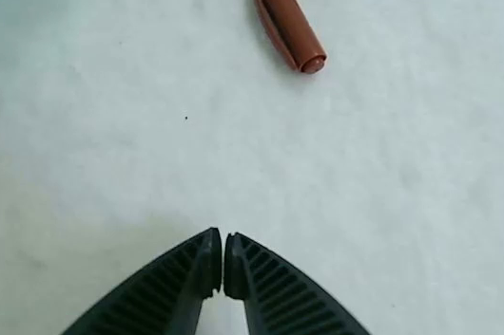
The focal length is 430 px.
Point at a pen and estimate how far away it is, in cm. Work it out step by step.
Pixel: (282, 17)
Edges: (261, 20), (296, 1)
Size in pixels = √((296 − 261)² + (20 − 1)²) = 40 px
True size ≈ 1.5 cm
Distance from the camera = focal length × true size ÷ size in pixels = 430 × 1.5 ÷ 40 = 16.1 cm
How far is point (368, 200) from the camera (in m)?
0.16
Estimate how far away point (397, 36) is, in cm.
17.5
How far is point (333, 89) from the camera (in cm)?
16.9
